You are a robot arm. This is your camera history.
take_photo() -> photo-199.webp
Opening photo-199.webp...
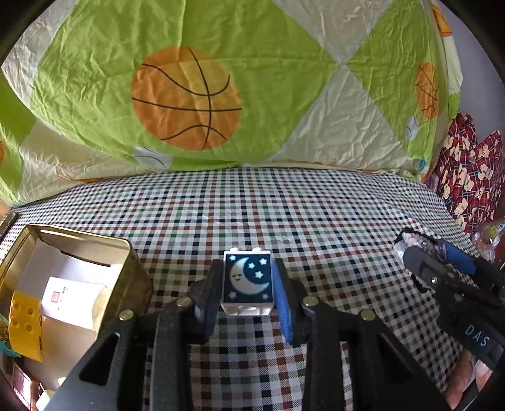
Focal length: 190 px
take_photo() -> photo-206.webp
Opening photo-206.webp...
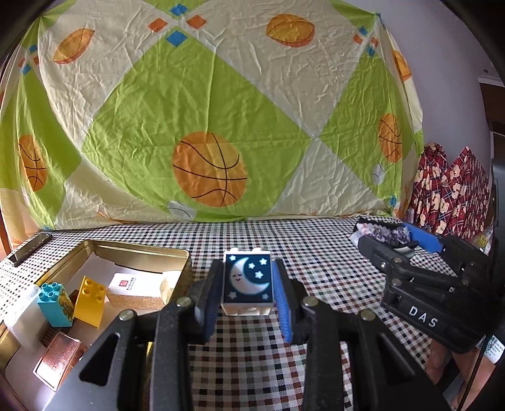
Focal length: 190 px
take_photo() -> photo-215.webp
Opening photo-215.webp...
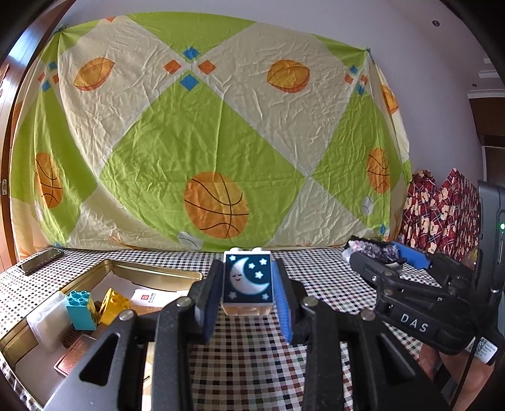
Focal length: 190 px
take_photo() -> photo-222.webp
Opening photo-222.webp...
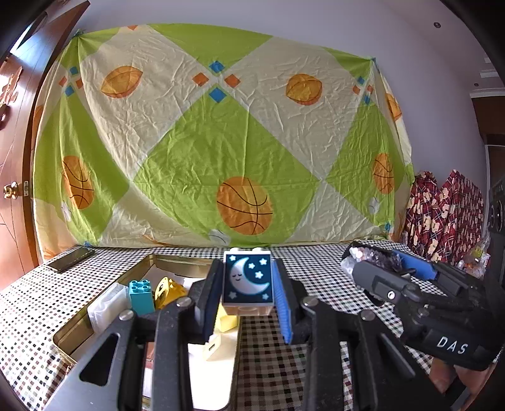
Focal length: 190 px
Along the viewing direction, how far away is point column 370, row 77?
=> 527 mm
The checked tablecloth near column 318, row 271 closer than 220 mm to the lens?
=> No
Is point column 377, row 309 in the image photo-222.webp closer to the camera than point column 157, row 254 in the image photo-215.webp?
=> Yes
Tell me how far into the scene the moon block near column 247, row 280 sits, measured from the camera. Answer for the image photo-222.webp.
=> 113 mm
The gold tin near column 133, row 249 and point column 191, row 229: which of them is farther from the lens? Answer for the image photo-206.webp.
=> Point column 191, row 229
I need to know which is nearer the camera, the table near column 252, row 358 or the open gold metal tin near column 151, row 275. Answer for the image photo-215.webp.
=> The table
